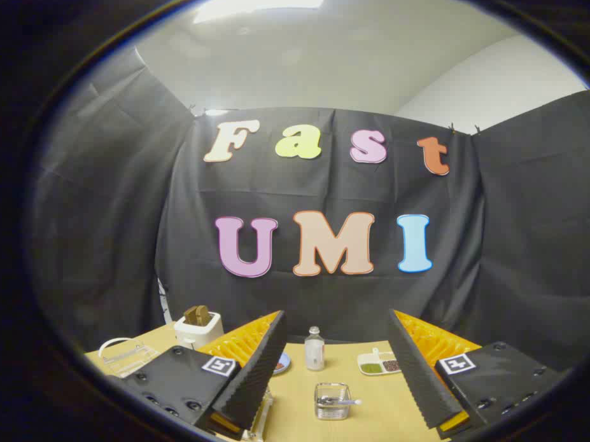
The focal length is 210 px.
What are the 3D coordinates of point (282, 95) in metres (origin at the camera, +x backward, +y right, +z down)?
(-2.208, -0.272, -1.831)

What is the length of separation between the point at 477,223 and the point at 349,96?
2.326m

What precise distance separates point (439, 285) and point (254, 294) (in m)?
0.889

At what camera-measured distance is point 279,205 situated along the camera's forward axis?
99.4cm

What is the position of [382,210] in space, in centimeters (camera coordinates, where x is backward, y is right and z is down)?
(-94.1, 41.9, -6.4)

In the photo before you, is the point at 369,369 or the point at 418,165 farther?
the point at 418,165

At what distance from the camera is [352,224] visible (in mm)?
931

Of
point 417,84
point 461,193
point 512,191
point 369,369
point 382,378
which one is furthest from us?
point 417,84

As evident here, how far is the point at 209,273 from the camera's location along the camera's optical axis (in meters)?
0.957

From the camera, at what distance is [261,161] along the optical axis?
1.068 metres

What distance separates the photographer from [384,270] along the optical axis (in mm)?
859

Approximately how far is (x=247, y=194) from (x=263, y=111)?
681 millimetres

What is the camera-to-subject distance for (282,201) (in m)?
0.996

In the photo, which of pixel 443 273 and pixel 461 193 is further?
pixel 461 193

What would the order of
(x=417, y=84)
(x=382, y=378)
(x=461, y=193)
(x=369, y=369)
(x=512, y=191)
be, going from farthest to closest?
(x=417, y=84)
(x=461, y=193)
(x=512, y=191)
(x=369, y=369)
(x=382, y=378)

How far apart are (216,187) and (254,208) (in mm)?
268

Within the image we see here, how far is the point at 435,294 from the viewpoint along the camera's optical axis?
78.4 centimetres

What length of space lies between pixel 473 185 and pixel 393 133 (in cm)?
61.2

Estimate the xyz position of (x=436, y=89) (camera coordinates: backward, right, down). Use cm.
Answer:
(-146.3, 142.3, -176.7)

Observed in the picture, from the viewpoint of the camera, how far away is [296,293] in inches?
34.95

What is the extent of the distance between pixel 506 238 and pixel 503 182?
0.374 m

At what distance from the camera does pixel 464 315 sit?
72.0 cm

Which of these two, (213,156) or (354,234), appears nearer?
(354,234)
